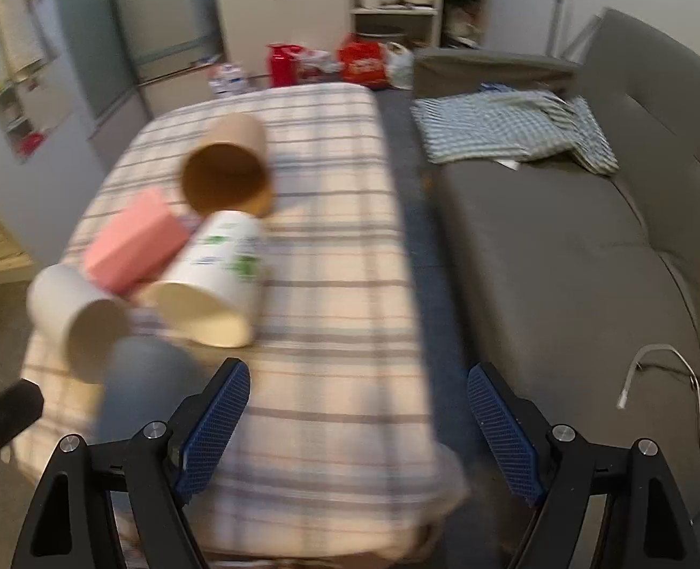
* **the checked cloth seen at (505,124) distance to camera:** 68.5 cm.
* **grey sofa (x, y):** (601,236)
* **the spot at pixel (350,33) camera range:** 138.5 cm.
